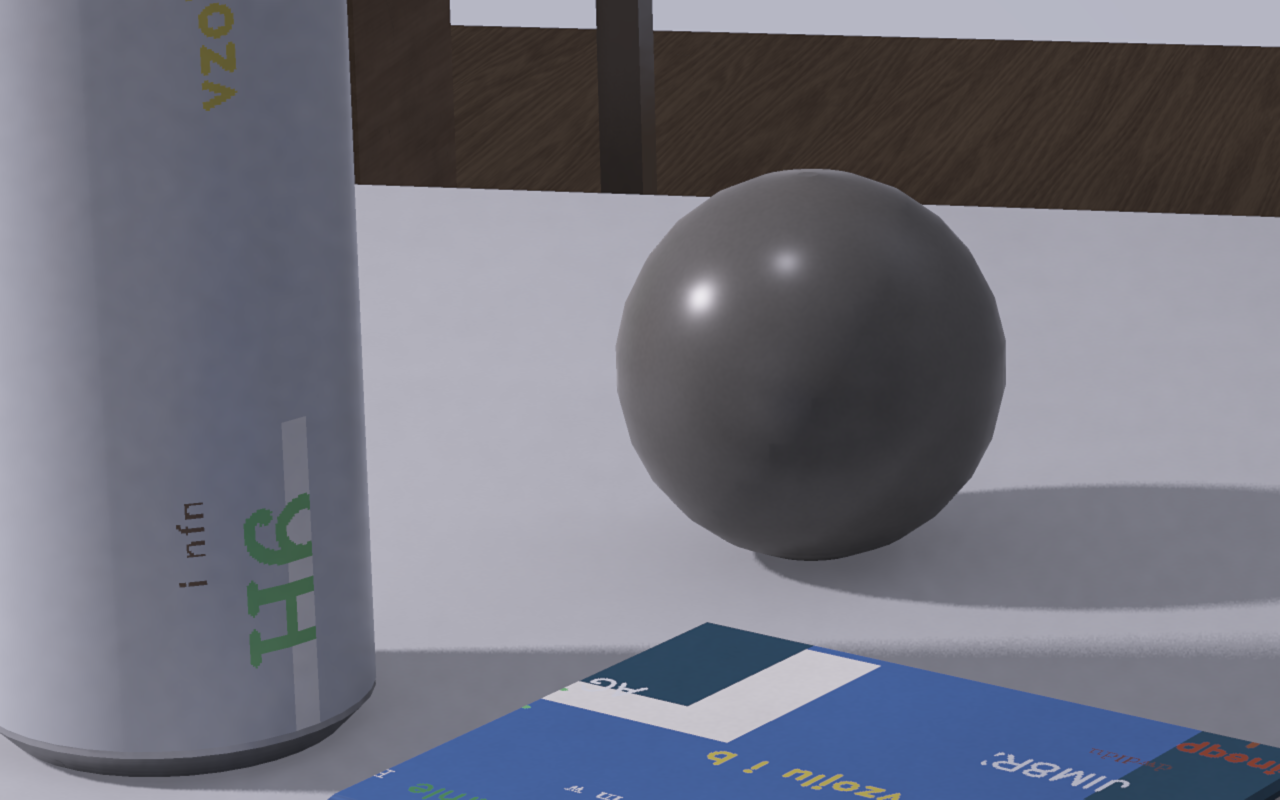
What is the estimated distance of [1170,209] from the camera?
4293 millimetres

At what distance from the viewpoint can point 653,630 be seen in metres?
0.641

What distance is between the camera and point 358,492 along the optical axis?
597mm

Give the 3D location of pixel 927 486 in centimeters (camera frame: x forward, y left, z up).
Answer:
(65.0, -4.1, -1.2)

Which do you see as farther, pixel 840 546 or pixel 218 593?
pixel 840 546

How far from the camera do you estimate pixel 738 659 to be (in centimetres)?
54.5

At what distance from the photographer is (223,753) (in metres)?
0.587

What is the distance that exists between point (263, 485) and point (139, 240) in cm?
3.6

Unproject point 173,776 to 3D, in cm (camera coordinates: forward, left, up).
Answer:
(59.0, 6.0, -4.9)

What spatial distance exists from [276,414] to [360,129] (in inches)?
107.02

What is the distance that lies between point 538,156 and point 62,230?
4009mm

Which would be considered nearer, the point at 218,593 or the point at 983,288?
the point at 218,593

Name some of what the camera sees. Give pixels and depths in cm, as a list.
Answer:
- ball (810,364): 63.7 cm

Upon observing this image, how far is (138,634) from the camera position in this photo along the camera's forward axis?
1.905 ft

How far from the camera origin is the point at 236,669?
58.4cm

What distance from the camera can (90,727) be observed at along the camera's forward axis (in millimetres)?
585

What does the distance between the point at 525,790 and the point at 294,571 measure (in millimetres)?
89

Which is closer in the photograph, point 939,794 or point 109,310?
point 939,794
